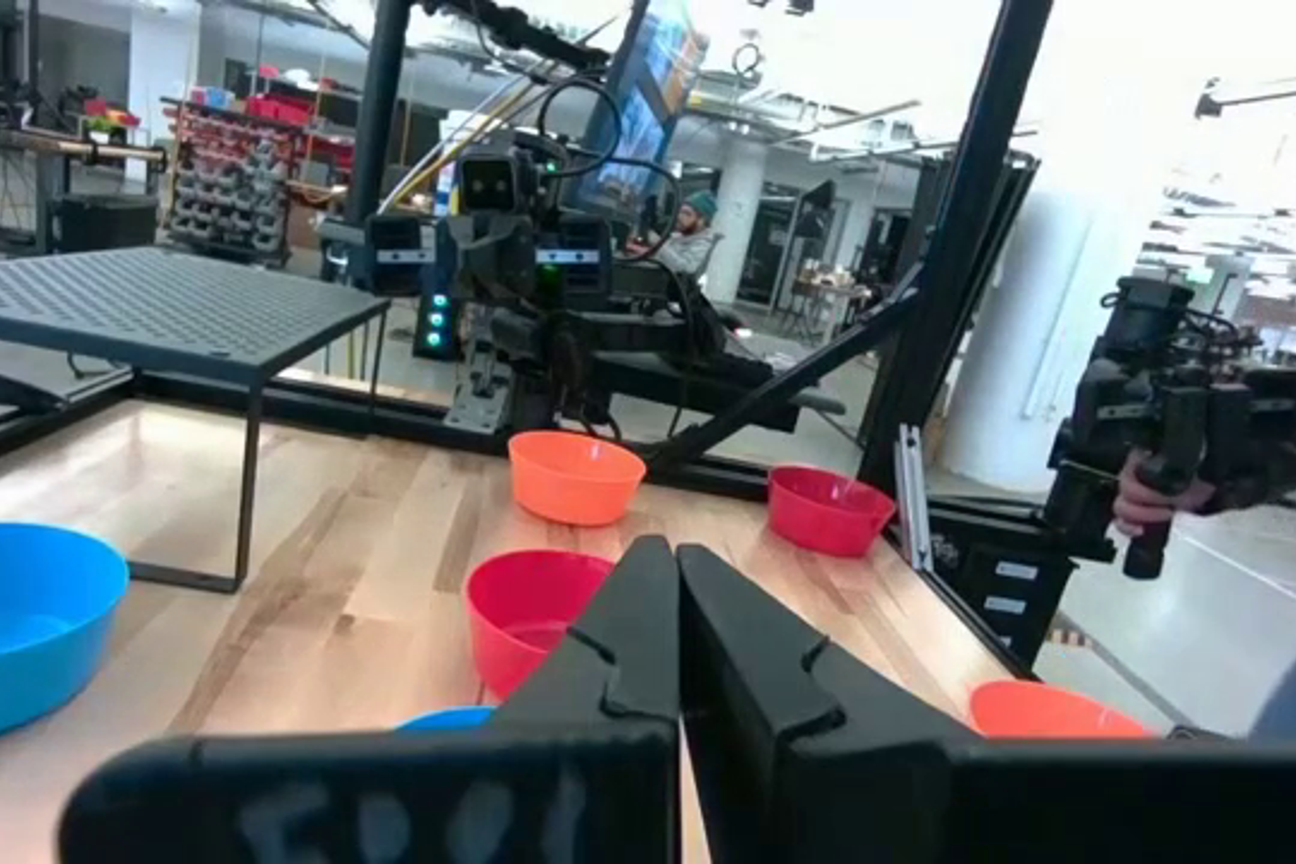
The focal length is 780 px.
Which direction, right or left, gets the orange bowl @ (586, 490) over to the red bowl @ (831, 514)?
Answer:
right
Would a finger opening of 200mm be too small for the orange bowl @ (586, 490)?
Answer:
no
